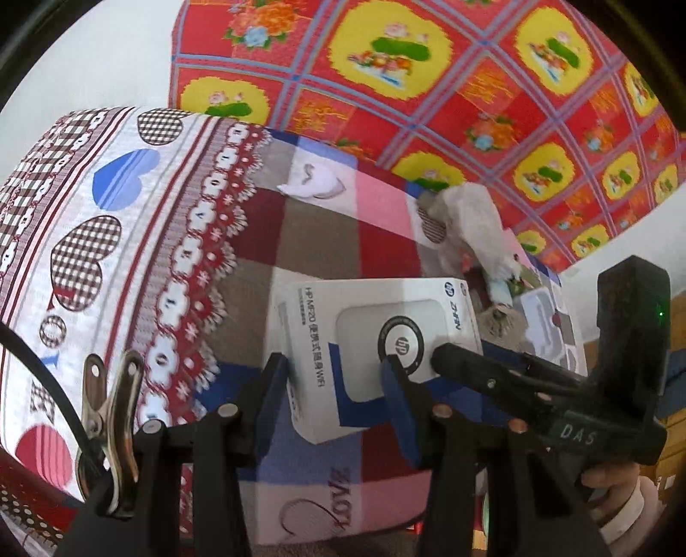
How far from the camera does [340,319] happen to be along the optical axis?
122mm

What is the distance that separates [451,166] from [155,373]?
39.8 centimetres

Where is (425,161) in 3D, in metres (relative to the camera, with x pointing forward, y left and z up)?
(0.307, -0.127, 0.177)

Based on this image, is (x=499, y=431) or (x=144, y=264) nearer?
(x=499, y=431)

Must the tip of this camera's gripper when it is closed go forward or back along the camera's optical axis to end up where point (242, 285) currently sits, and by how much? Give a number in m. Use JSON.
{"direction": "forward", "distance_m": 0.054}

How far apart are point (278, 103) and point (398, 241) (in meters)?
0.212

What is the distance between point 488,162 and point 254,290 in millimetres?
345

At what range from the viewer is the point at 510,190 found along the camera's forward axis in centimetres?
32.1

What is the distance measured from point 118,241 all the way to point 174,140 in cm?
13.2

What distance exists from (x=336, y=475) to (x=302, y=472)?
0.025 metres

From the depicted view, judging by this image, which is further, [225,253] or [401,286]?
[225,253]

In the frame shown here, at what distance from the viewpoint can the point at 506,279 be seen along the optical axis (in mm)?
308

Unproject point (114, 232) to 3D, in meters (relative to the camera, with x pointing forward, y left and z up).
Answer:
(0.153, 0.175, 0.049)

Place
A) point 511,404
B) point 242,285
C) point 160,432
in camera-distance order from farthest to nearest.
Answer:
point 242,285 → point 511,404 → point 160,432

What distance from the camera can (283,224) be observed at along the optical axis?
22.0 cm

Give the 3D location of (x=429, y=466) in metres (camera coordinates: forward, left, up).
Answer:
(0.061, -0.029, -0.051)

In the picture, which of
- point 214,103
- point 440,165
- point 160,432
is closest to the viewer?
point 160,432

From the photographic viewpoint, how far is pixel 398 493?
0.521 feet

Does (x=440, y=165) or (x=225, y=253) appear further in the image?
(x=440, y=165)

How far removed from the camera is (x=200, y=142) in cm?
21.7

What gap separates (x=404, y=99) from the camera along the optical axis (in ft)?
0.742

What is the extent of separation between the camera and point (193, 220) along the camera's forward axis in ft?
0.613

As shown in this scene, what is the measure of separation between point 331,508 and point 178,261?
20.9 cm

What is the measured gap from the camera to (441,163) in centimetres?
30.4

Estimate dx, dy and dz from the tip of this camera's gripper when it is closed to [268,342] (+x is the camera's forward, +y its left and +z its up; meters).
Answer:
(0.045, 0.043, 0.001)

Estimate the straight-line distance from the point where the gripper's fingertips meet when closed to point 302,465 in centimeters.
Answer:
8.5

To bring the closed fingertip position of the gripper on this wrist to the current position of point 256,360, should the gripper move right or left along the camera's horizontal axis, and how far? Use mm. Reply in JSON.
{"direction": "left", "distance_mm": 50}
